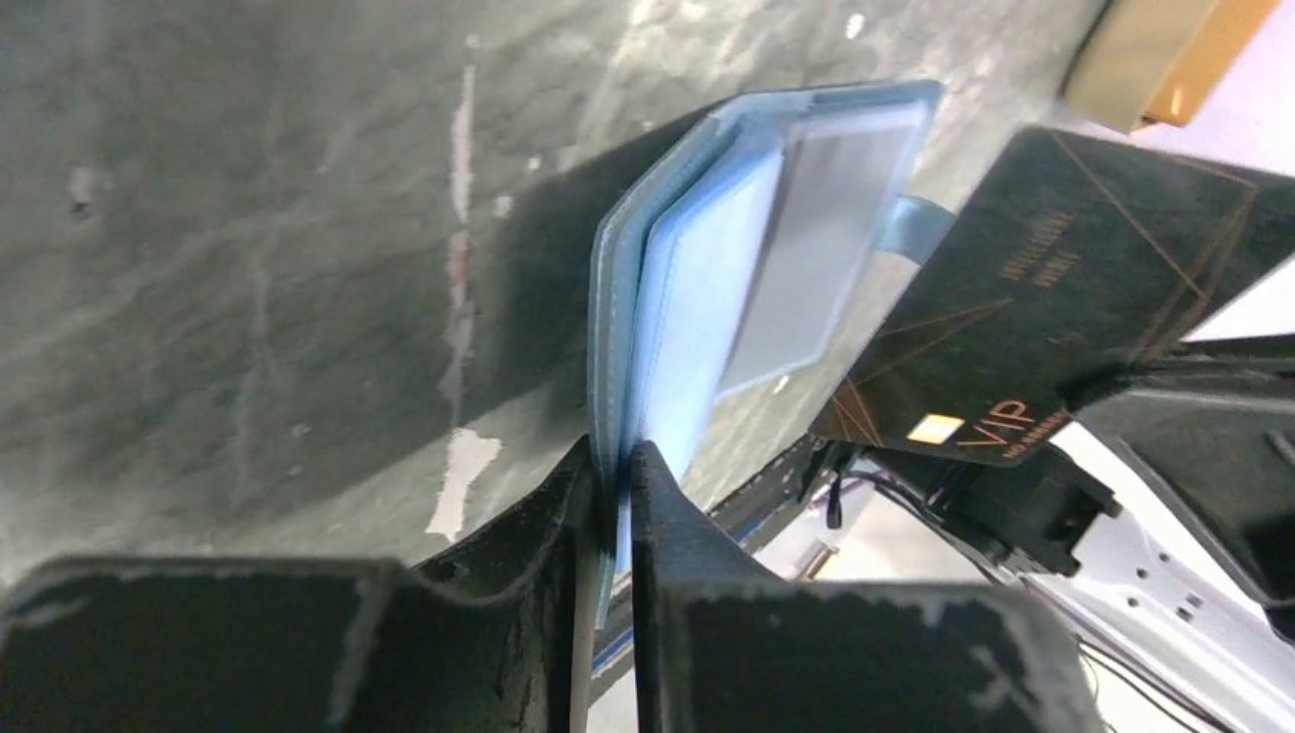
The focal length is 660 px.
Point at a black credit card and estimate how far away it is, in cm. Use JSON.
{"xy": [1039, 306], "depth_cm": 12.0}
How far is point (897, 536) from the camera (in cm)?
106.9
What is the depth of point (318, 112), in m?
0.084
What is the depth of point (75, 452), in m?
0.086
